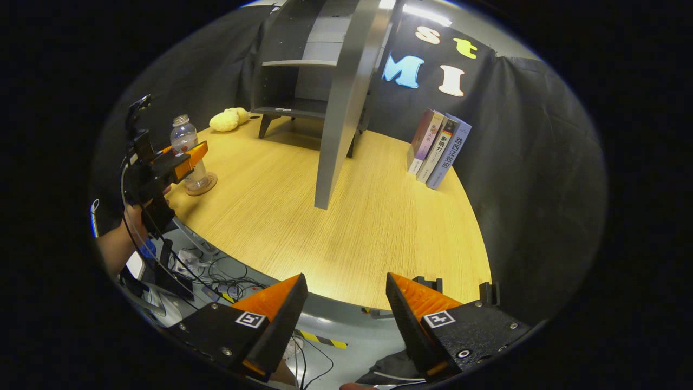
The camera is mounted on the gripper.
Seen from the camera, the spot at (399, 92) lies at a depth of 0.798 metres.
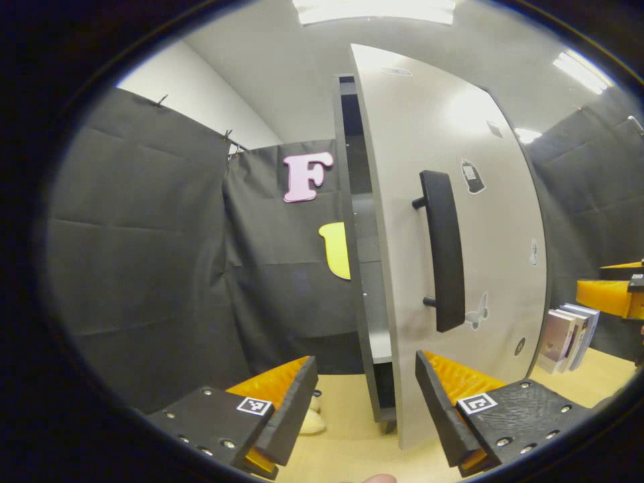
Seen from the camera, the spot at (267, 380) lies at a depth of 0.096 metres.
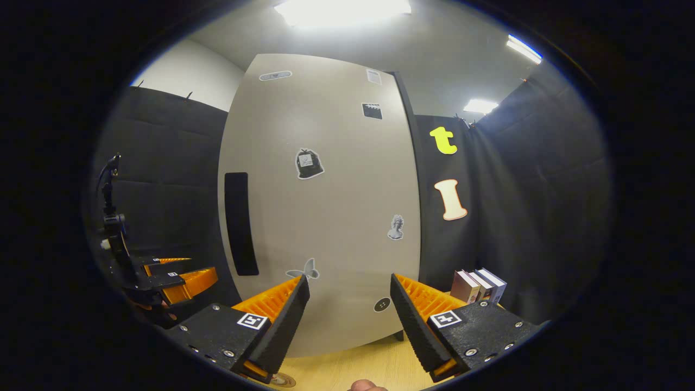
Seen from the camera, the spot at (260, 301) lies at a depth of 0.088 metres.
